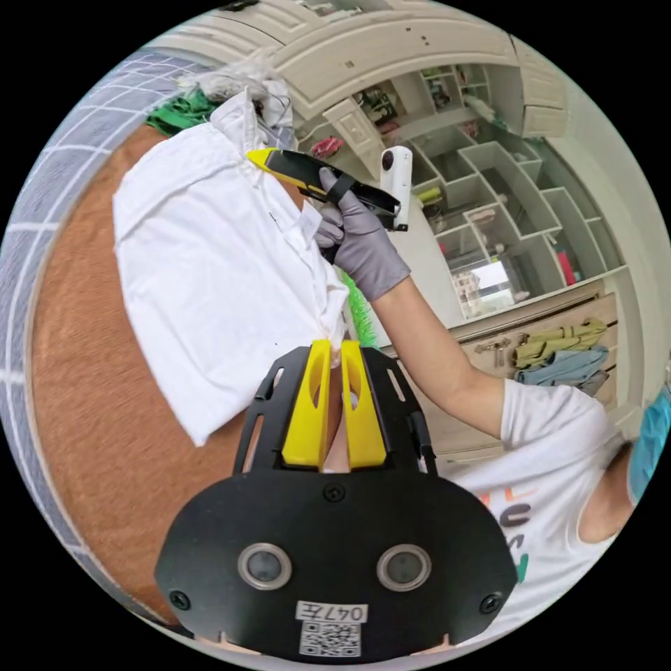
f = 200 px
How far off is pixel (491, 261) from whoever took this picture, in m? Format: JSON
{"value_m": 1.474}
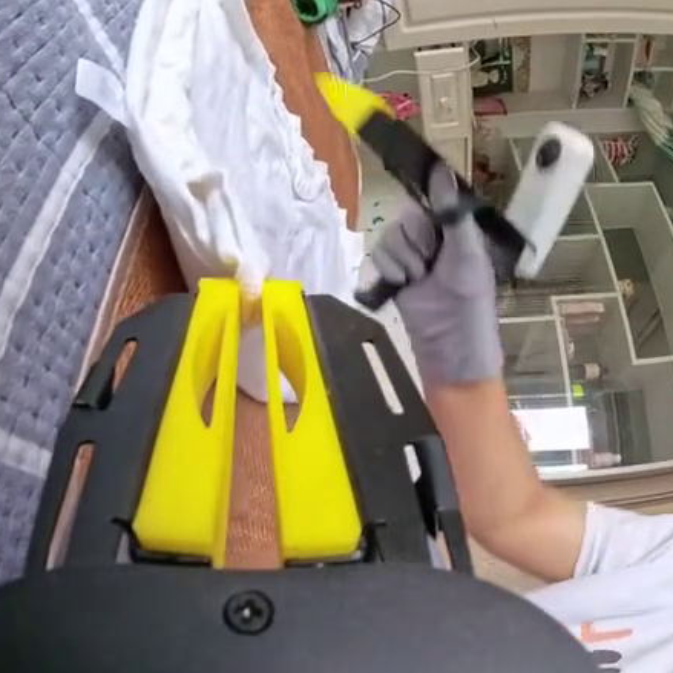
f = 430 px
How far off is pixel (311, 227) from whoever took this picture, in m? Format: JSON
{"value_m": 0.732}
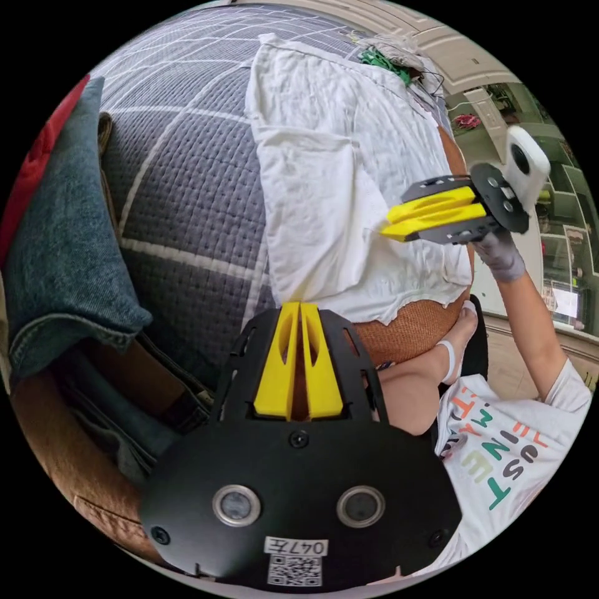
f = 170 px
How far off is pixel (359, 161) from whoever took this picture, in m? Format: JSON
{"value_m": 0.275}
